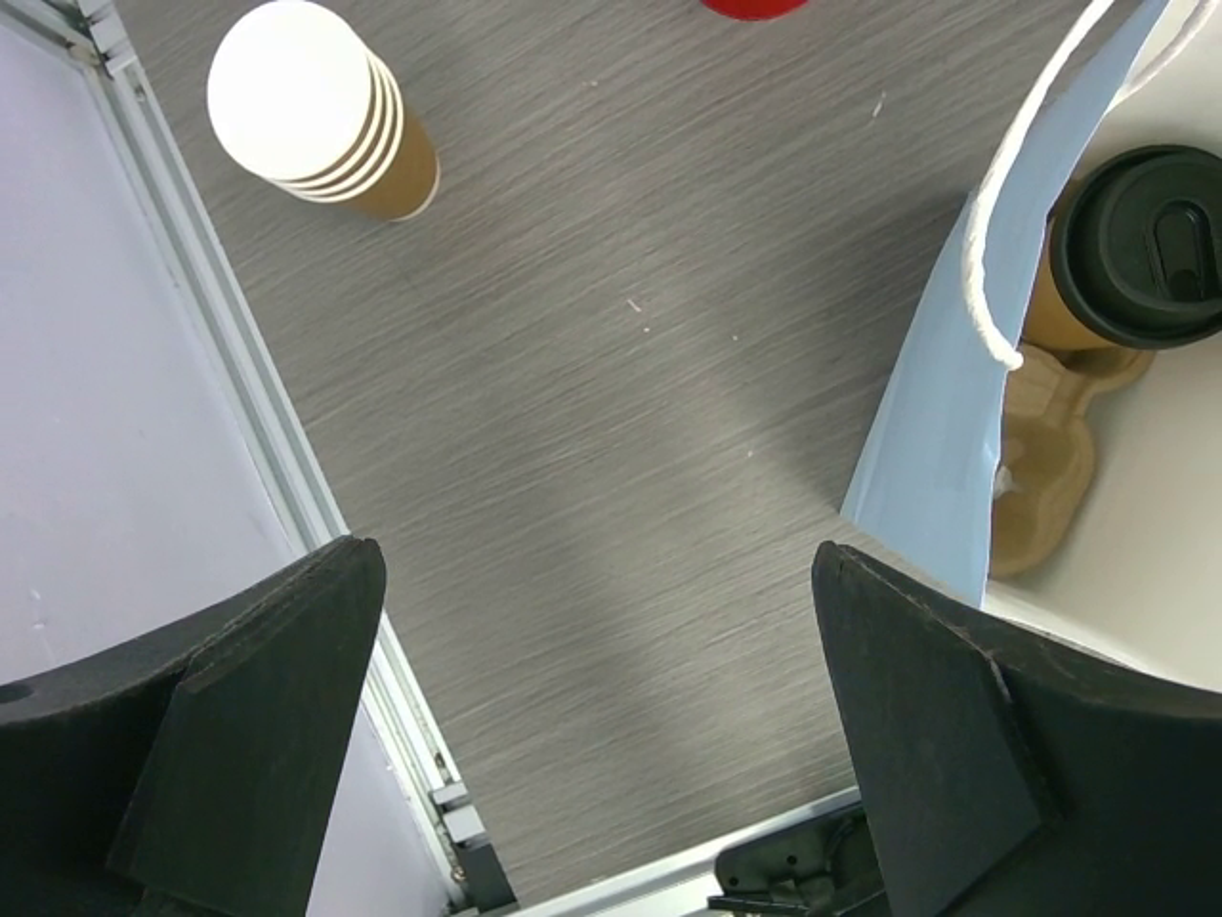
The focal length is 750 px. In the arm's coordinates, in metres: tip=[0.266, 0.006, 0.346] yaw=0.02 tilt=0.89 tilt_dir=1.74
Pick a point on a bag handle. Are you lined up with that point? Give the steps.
Bag handle: at (1003, 352)
Going straight down, the gripper lands at: (696, 488)
Error right in the image: about 0.090 m
Error up in the image: about 0.044 m
Image right, in the arm's axes = (cos(yaw), sin(yaw)) = (cos(0.02), sin(0.02)) = (1.000, 0.020)
Image up, in the arm's axes = (-sin(yaw), cos(yaw)) = (-0.020, 1.000)
Move = error right * image right + error up * image up = 0.090 * (1.000, 0.020) + 0.044 * (-0.020, 1.000) = (0.089, 0.046) m
Goal = tip + move = (0.266, 0.006) + (0.089, 0.046) = (0.355, 0.052) m
Length of the move = sqrt(0.089^2 + 0.046^2) = 0.100 m
Lined up (within 0.02 m)? 0.100 >= 0.02, so no
